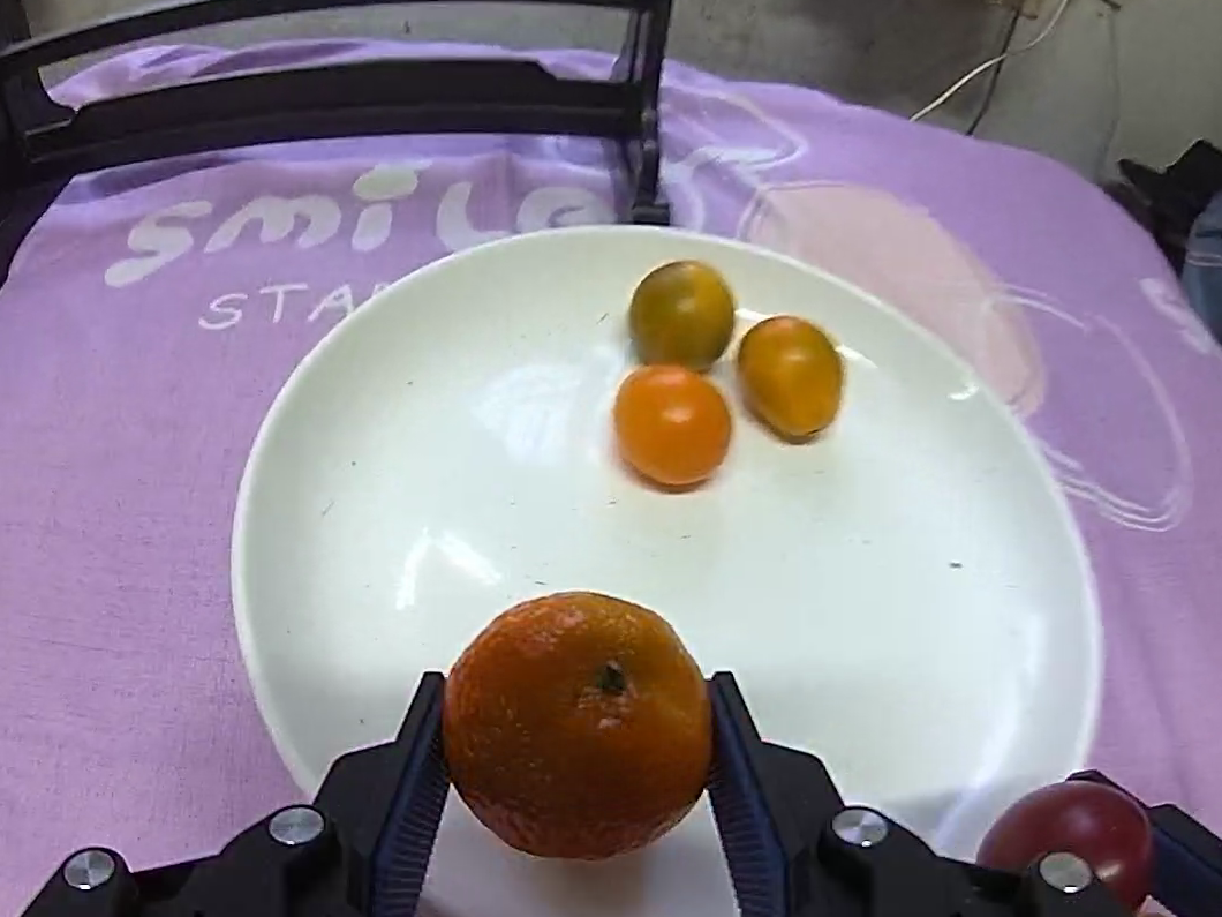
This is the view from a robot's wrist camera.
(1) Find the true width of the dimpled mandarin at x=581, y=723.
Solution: 0.042 m
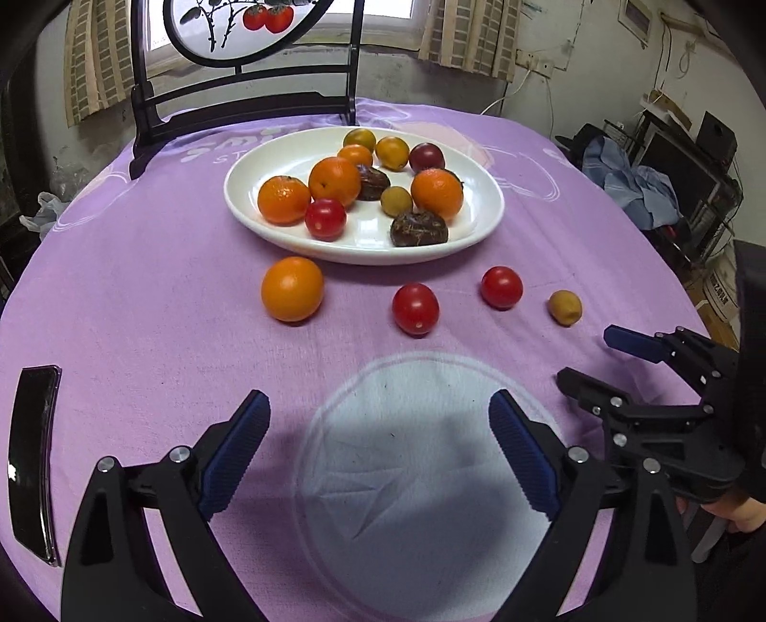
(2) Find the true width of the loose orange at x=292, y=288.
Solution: 0.037 m
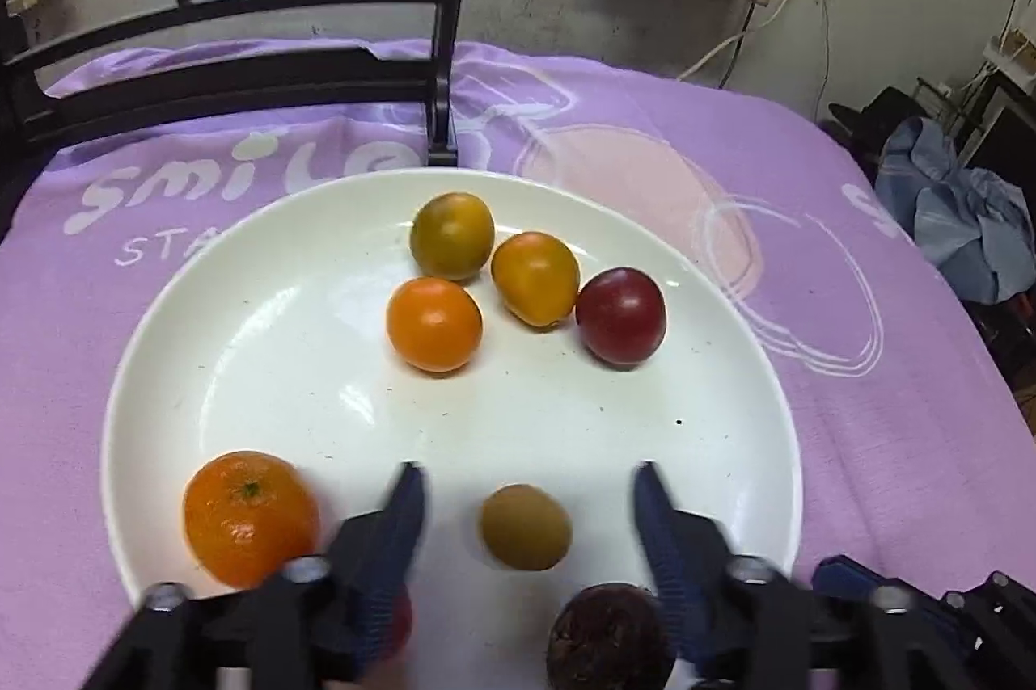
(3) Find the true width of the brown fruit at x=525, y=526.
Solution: 0.029 m
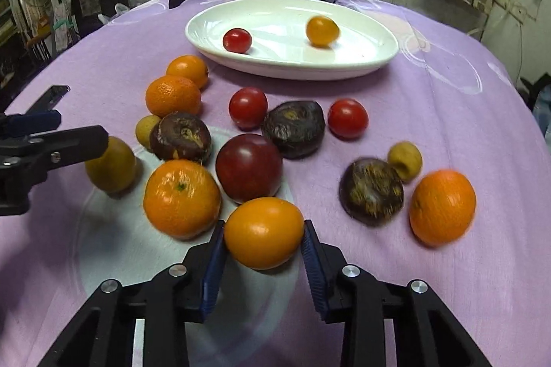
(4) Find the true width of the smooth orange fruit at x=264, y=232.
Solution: 0.037 m
